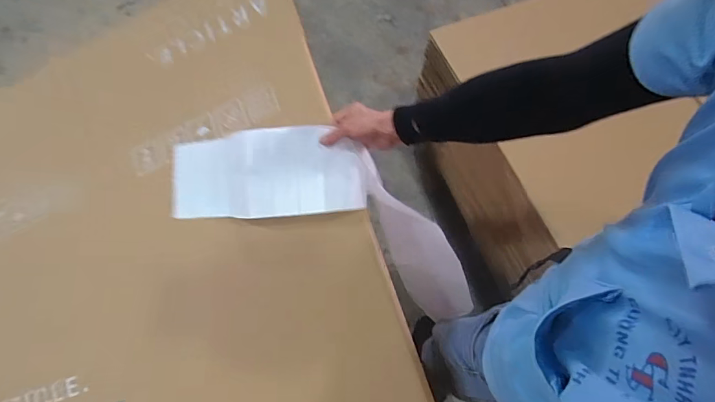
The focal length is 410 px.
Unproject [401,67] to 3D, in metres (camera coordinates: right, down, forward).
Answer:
(0.190, -0.577, 1.772)

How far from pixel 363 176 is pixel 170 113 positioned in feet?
2.767

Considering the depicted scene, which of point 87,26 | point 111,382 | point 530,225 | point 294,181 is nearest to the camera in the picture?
point 294,181

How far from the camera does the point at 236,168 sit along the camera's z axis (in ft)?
2.339

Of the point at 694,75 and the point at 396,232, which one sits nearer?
the point at 694,75

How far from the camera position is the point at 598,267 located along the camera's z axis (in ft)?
1.057

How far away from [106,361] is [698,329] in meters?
0.983

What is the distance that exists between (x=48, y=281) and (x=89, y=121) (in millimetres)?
500

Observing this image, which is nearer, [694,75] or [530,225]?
[694,75]

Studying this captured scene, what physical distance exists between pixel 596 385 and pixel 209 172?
2.243 feet

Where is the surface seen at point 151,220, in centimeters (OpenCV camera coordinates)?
(-43.4, 4.0, 85.9)

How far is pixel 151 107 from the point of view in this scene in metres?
1.234

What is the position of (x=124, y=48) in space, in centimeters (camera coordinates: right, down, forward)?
(-64.4, -42.0, 112.9)

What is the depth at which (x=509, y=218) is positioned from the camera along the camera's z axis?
110.0 cm

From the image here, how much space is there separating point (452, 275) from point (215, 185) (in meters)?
0.533

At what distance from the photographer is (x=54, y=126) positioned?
1.148m

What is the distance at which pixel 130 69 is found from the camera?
1163 mm

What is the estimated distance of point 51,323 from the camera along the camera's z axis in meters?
0.884

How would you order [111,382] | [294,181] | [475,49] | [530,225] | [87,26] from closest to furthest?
1. [294,181]
2. [111,382]
3. [530,225]
4. [475,49]
5. [87,26]

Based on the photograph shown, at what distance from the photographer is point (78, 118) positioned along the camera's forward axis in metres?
1.164

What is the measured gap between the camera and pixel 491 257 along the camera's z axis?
3.967 ft

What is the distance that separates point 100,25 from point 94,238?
1.489 meters

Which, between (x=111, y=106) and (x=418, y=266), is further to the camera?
(x=111, y=106)
